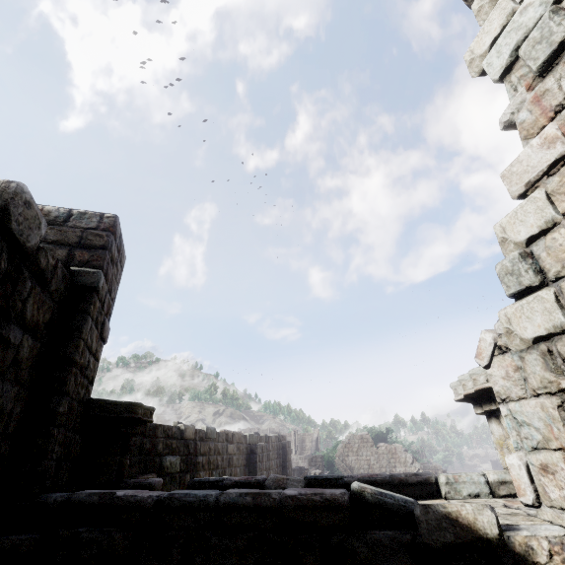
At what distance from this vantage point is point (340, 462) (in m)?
21.7

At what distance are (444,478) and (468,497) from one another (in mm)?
289

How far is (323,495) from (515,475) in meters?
1.81

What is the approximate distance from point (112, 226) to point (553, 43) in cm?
540

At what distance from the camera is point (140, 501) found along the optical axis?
293 centimetres

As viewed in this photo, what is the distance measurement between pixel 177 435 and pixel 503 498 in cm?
791

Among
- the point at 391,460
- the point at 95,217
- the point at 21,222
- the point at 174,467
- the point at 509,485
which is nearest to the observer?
the point at 21,222

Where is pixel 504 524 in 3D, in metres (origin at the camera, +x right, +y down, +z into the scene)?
(1.79, 1.96, 2.67)

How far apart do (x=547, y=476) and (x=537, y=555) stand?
2.23 ft

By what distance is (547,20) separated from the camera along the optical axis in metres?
2.73

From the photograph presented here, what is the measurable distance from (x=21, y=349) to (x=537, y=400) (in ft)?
15.9

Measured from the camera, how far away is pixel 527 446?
2.96m

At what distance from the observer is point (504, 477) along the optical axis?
155 inches

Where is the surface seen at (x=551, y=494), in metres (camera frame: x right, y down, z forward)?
(2.23, 1.76, 2.74)

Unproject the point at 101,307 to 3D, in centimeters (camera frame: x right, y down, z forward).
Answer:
(-272, 36, 460)

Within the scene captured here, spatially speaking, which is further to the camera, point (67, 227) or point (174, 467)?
point (174, 467)

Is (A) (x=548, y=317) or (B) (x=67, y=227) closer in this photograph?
(A) (x=548, y=317)

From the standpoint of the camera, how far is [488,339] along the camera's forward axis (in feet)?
11.0

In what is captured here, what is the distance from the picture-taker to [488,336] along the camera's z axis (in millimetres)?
3356

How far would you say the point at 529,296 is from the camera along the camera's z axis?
2.92 m

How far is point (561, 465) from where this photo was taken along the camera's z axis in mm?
2664

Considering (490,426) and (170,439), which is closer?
(490,426)

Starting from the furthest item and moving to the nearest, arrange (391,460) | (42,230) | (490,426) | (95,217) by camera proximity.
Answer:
1. (391,460)
2. (95,217)
3. (490,426)
4. (42,230)
